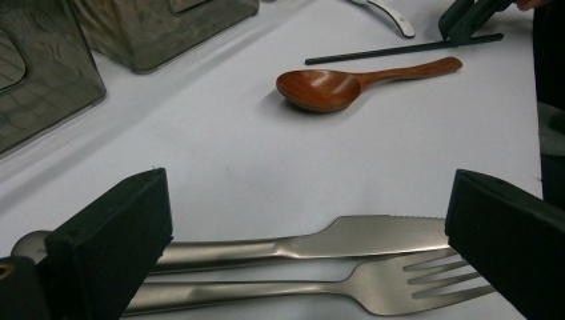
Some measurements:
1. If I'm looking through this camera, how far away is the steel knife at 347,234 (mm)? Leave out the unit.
137
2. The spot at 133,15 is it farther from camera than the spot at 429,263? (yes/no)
yes
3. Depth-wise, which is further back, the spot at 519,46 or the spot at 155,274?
spot at 519,46
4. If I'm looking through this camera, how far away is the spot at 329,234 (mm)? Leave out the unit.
137
